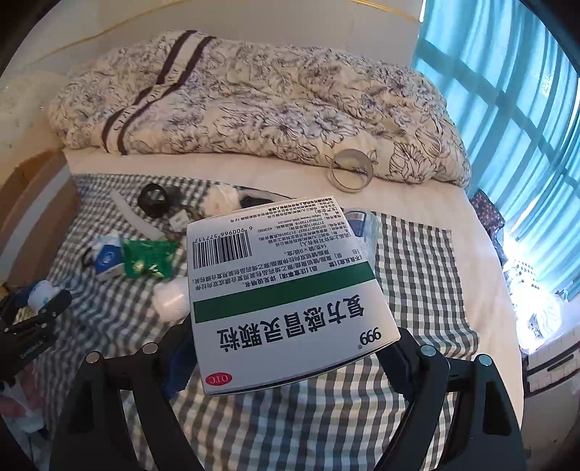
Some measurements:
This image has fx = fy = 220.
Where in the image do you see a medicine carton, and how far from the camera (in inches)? (286, 290), 3.1 in
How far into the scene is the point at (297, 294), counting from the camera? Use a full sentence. The point at (297, 294) is at a depth of 3.1 in.
